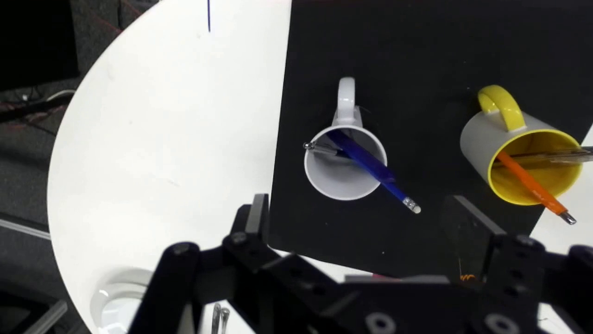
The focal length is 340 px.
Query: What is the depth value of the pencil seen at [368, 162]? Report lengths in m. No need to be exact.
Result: The range from the camera to the pencil seen at [368, 162] is 0.34 m.
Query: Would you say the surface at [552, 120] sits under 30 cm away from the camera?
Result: No.
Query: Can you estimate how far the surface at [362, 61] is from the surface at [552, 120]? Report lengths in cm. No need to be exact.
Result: The surface at [552, 120] and the surface at [362, 61] sit about 23 cm from each other.
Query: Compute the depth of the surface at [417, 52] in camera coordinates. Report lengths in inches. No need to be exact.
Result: The surface at [417, 52] sits 15 in from the camera.
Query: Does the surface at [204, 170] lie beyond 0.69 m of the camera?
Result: No.
